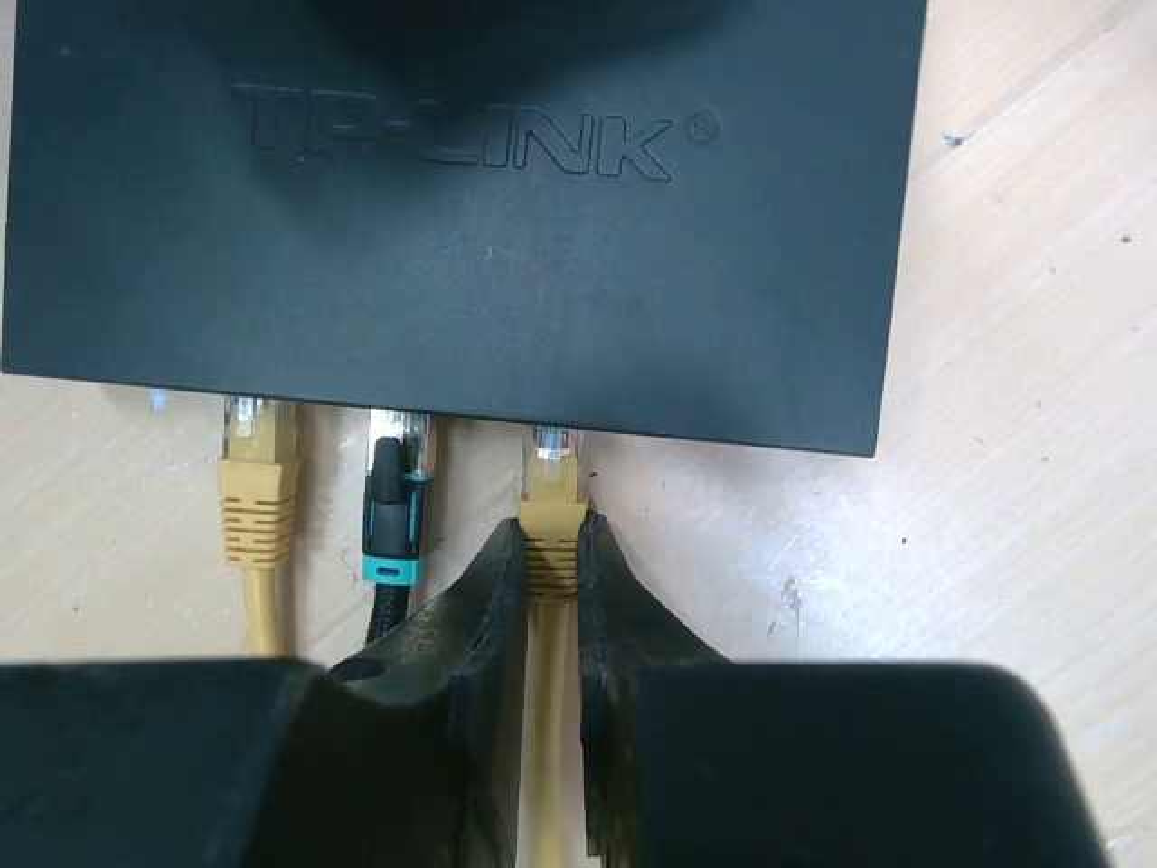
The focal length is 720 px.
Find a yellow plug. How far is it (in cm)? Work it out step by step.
Location: (259, 452)
Endpoints: (223, 527), (291, 527)
Apparent size = 291 - 223 = 68 px
Physical size ≈ 1.2 cm
Depth = focal length · physical size / apparent size = 720 · 1.2 / 68 = 12.7 cm
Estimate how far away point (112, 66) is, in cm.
11.7
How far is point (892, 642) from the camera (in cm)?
14.7
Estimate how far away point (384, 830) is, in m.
0.040
